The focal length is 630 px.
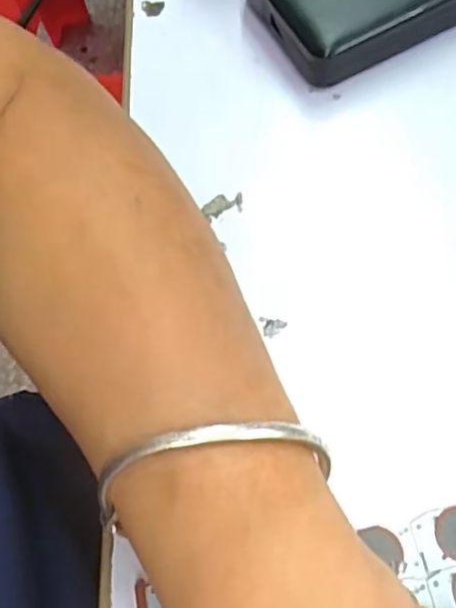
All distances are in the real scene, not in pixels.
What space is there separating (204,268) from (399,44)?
0.160 m

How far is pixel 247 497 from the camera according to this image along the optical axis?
161 millimetres

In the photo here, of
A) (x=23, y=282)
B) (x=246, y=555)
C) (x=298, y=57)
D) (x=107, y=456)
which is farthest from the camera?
(x=298, y=57)

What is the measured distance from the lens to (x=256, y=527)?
0.517ft

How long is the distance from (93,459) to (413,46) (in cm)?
23.3

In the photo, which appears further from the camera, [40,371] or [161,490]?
[40,371]

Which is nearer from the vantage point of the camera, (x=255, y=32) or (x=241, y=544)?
(x=241, y=544)

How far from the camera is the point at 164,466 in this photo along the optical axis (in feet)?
0.551

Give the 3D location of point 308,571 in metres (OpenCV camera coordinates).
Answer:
(0.020, 0.067, 0.155)

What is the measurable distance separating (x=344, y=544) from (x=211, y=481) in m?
0.040

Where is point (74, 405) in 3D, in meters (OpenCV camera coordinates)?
(-0.045, 0.030, 0.189)

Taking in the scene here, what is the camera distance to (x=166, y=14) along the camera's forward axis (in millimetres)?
322

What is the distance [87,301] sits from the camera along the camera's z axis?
0.619 feet

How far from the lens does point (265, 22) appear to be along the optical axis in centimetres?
30.1

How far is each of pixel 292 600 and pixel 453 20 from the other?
0.263 metres

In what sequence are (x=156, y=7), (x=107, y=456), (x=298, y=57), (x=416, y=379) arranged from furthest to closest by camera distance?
(x=156, y=7), (x=298, y=57), (x=416, y=379), (x=107, y=456)

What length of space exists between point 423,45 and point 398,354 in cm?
15.3

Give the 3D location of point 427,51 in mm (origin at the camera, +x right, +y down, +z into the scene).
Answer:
(93, -118, 292)

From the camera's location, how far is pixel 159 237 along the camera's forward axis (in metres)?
0.198

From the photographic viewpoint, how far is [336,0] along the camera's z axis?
27.8cm

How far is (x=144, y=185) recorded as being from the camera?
0.208 metres

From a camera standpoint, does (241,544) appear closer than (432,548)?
Yes

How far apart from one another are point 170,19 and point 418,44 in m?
0.123
